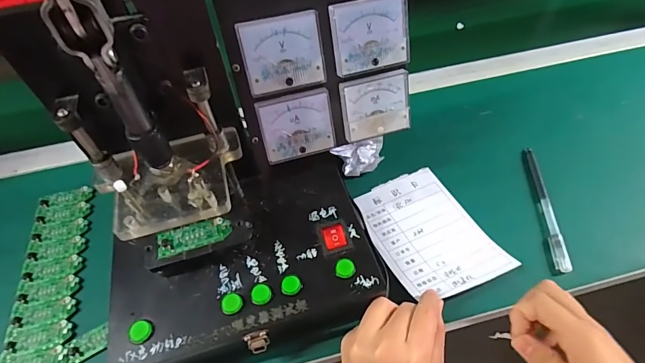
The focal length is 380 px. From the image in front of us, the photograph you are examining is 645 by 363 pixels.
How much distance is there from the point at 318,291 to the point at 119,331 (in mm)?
155

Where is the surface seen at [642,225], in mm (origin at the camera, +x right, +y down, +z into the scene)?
(322, 45, 378)

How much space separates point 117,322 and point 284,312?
130 millimetres

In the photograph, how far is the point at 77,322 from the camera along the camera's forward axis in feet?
1.145

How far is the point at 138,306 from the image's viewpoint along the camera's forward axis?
303 mm

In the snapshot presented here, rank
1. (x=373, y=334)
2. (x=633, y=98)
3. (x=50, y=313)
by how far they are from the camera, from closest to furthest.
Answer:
(x=373, y=334) < (x=50, y=313) < (x=633, y=98)

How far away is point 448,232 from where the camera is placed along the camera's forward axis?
1.262 ft

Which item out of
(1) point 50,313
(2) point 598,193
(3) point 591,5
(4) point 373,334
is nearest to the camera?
(4) point 373,334

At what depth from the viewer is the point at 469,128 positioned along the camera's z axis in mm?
474

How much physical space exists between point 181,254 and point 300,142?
0.140 metres

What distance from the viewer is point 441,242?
0.378 meters

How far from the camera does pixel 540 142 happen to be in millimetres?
448

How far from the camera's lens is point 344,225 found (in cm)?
33.8

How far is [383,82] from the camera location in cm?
35.1

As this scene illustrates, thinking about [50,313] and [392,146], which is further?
[392,146]

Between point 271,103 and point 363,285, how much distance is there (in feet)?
0.567

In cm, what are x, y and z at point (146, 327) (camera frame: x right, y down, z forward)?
(-13.4, 11.2, 28.9)

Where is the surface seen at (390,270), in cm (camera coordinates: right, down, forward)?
(6.5, 8.5, 36.0)

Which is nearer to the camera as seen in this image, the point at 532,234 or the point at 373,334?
the point at 373,334

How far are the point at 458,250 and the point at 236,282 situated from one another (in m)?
0.212

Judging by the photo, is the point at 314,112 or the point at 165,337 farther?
the point at 314,112

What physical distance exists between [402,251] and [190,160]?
216 mm

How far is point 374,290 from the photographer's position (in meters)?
0.303
